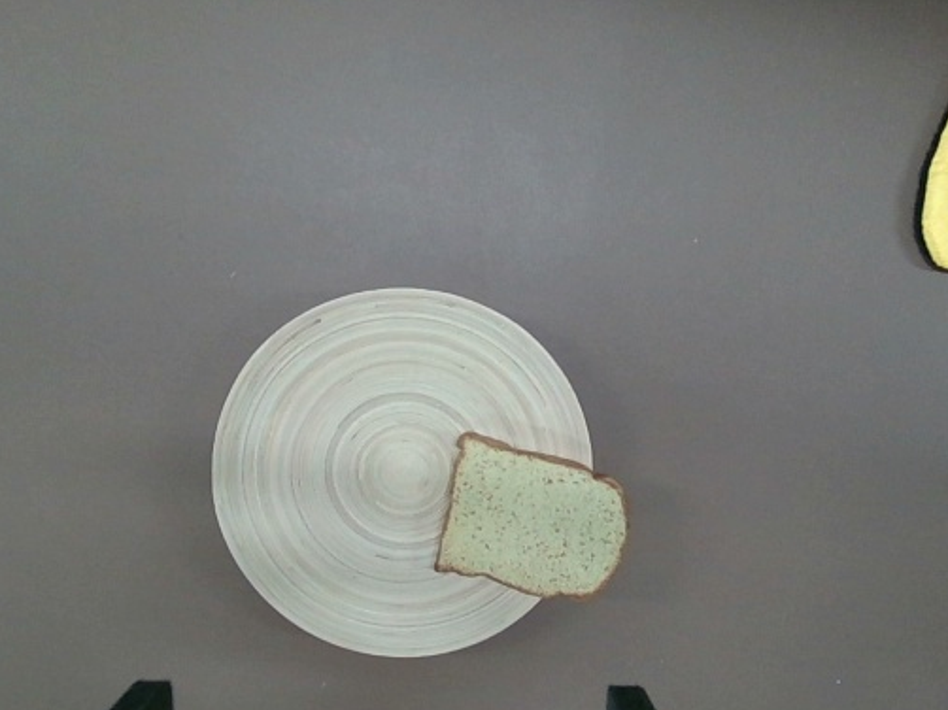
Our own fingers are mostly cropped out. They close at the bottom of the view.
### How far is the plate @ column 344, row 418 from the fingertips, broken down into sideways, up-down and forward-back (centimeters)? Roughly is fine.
7 centimetres left, 3 centimetres up, 43 centimetres forward

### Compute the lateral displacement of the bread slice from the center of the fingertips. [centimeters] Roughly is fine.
9 centimetres right

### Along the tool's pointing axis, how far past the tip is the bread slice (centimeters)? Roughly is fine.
40 centimetres

